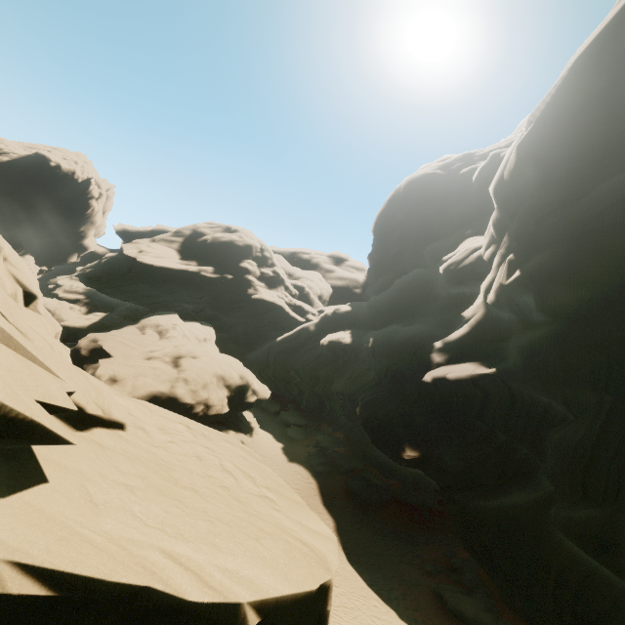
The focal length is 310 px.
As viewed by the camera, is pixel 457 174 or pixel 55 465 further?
pixel 457 174

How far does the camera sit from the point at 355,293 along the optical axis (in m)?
79.6

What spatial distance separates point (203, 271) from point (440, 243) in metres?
36.2

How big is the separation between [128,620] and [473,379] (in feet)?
71.2

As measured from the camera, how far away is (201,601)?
350 cm

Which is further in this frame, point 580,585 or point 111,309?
point 111,309

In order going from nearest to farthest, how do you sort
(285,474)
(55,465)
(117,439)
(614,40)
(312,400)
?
(55,465) < (117,439) < (614,40) < (285,474) < (312,400)

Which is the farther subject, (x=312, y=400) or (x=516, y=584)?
(x=312, y=400)

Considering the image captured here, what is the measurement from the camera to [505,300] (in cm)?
2020

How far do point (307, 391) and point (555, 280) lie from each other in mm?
34483

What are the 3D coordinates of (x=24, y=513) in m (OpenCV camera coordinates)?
(-3.06, 2.14, 3.33)

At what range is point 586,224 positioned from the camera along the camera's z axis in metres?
15.1

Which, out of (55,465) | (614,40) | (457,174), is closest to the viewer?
(55,465)

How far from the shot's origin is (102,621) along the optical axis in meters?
3.14

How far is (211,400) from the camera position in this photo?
1093 inches

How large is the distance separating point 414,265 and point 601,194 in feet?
150

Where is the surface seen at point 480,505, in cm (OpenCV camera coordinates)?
(916, 1049, 1700)

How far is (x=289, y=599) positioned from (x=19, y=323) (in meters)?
6.20

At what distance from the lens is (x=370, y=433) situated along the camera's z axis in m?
26.2

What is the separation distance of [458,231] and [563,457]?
37.1 m

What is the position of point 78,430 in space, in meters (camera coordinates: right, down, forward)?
(-4.37, 2.20, 5.84)

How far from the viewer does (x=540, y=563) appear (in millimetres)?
14031

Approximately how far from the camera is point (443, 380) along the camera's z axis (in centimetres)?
2386
